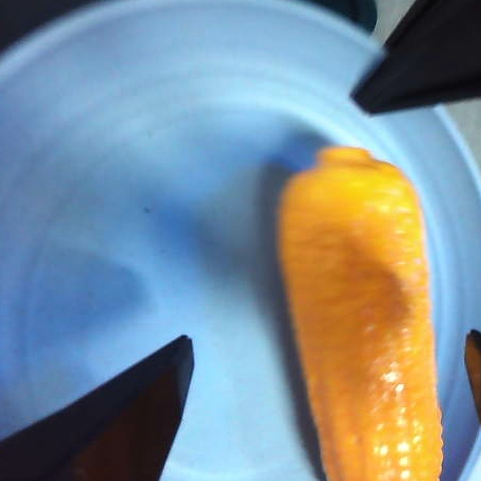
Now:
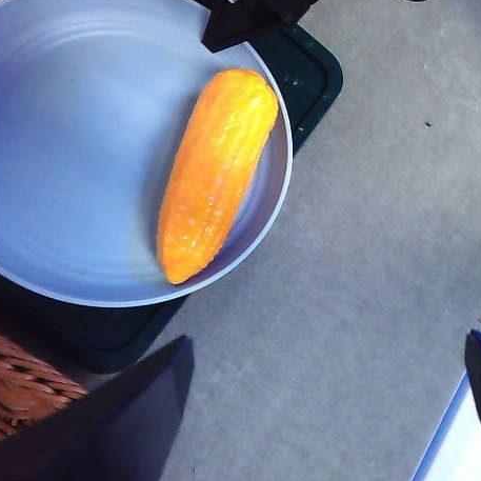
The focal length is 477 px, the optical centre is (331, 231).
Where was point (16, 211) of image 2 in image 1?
out of view
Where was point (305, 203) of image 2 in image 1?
hidden
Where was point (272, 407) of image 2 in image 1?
hidden
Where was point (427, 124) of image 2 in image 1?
hidden
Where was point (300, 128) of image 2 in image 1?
hidden
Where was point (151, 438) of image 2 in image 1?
on the gripper
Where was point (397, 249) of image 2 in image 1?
hidden
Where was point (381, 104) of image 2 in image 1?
hidden
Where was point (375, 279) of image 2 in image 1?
hidden
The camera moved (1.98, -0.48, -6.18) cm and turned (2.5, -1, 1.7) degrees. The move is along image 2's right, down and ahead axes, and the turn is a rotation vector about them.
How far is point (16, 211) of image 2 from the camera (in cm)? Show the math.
In image 1: out of view, so can't triangulate
Depth by eye ~ 28.0 cm
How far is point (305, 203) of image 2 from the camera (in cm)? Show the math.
In image 1: hidden, so can't triangulate
Depth by eye ~ 34.7 cm
